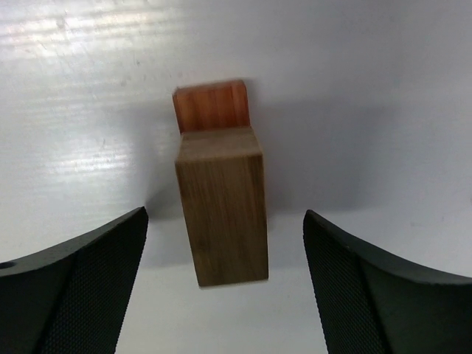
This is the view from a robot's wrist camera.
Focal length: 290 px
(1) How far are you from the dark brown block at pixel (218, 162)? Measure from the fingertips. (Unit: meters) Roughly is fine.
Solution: around 0.06 meters
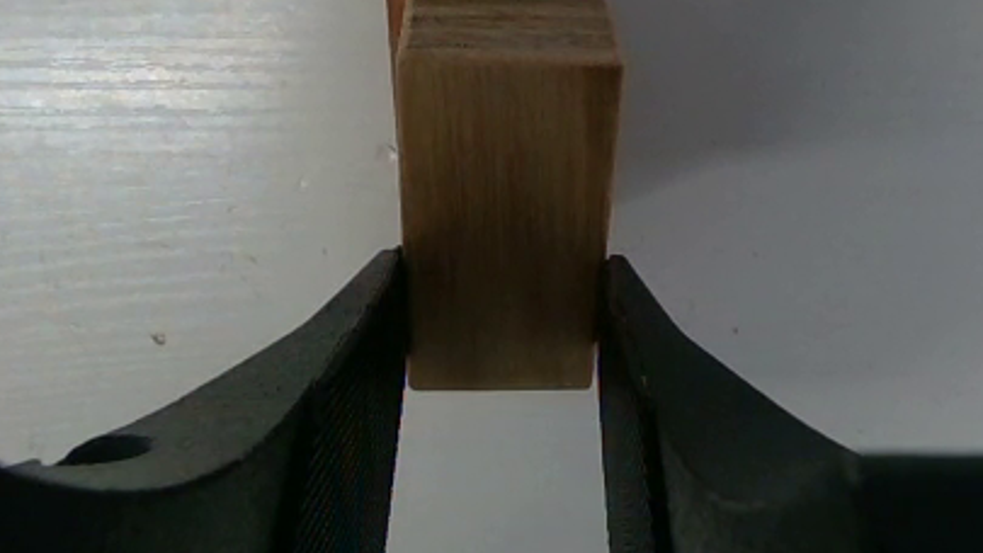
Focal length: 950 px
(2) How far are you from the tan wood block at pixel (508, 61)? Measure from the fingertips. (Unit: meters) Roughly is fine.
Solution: around 0.04 meters
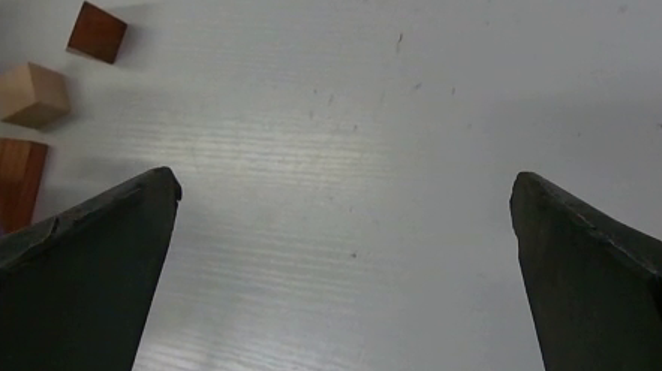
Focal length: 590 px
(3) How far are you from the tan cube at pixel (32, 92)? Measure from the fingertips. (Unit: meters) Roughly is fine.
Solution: around 0.29 meters
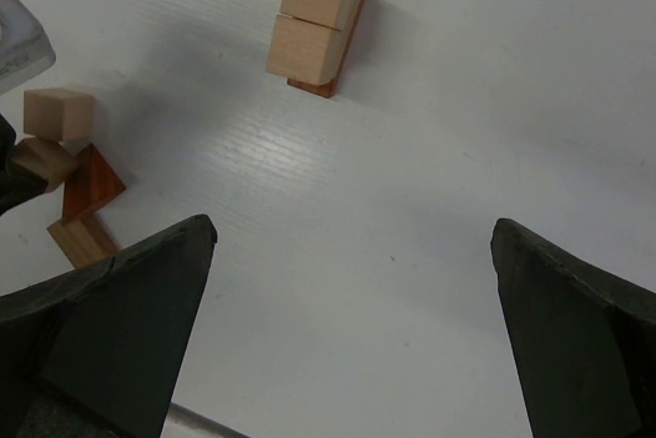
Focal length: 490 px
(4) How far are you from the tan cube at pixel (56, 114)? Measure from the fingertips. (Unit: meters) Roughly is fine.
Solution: around 0.28 meters
